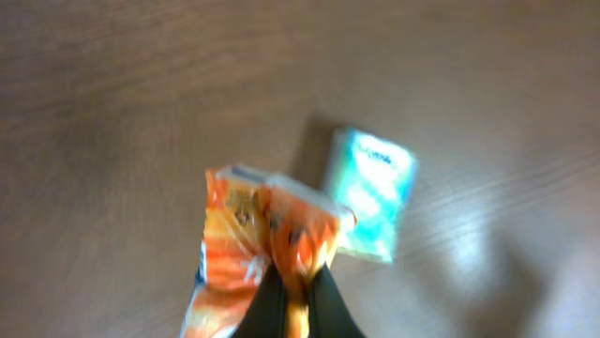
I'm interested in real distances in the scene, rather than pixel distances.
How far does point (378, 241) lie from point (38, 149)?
0.23 m

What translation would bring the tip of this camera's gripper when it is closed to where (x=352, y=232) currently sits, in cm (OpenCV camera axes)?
(3.6, 0.8, 11.2)

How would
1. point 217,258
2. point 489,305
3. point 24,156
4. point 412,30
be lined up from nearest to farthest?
point 217,258 → point 24,156 → point 412,30 → point 489,305

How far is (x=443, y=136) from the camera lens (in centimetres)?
25.0

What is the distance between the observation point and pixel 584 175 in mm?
284

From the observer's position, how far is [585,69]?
0.28 meters

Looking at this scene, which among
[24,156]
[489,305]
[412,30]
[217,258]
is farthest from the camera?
[489,305]

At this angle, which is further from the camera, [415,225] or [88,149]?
[415,225]

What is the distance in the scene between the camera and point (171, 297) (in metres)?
0.21

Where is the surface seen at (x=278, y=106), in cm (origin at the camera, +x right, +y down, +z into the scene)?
(-1.6, -4.6, 22.0)

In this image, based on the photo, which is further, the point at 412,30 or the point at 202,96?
the point at 412,30

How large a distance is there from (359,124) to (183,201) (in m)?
0.14

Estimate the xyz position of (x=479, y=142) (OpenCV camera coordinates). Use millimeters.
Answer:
(151, -24, 257)

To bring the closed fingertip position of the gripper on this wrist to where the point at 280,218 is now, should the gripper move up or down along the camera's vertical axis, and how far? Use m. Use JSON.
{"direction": "up", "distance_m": 0.020}

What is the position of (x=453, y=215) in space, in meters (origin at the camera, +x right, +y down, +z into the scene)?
(0.128, 0.038, 0.256)

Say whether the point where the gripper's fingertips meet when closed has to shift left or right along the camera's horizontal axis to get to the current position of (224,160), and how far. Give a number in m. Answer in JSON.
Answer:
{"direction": "left", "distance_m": 0.053}

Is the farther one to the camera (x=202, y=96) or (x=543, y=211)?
(x=543, y=211)

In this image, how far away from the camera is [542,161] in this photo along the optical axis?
10.74 inches

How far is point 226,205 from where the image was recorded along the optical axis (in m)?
0.10

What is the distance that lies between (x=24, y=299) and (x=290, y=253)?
21.5 centimetres

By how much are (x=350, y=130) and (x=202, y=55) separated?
0.385 feet

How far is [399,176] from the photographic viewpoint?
0.21 m

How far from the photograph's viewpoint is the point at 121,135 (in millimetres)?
199

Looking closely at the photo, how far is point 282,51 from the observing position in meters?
0.22

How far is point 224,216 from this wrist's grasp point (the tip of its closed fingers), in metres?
0.03

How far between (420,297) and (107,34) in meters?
0.30

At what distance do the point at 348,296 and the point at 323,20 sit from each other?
0.21m
